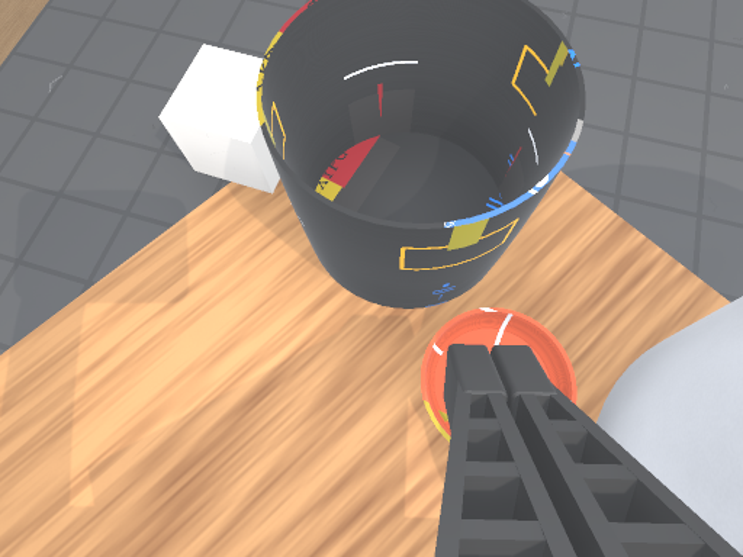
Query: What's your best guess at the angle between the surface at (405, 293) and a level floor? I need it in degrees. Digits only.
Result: 87
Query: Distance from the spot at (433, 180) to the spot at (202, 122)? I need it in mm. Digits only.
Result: 92
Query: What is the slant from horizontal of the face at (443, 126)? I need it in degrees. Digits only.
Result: 86
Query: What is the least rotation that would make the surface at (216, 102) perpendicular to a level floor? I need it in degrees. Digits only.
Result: 90
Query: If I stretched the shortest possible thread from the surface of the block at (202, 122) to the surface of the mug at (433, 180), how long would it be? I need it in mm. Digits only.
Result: 14
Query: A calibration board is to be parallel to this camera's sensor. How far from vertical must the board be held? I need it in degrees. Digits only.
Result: 69
